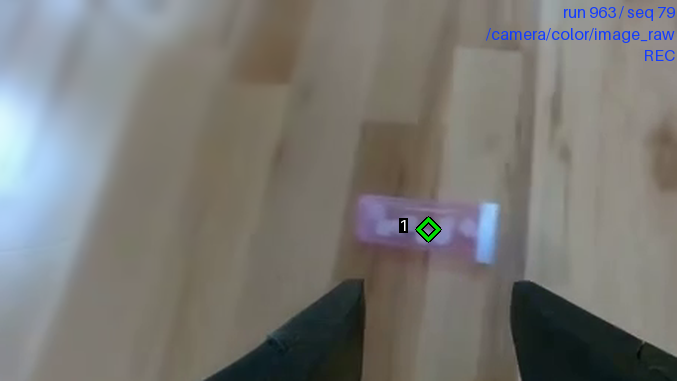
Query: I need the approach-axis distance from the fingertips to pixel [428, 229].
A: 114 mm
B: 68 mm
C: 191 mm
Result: A
